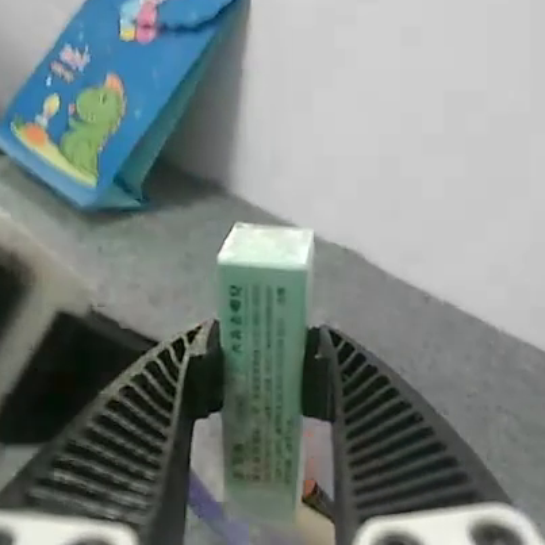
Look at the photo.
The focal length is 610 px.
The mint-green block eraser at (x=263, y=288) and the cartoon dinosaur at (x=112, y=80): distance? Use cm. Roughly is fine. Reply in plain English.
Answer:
The distance separating the mint-green block eraser and the cartoon dinosaur is roughly 57 centimeters.
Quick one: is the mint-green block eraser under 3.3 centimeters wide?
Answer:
yes
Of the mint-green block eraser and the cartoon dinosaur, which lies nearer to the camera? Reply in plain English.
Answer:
For the mint-green block eraser versus the cartoon dinosaur, closer to the camera is the mint-green block eraser.
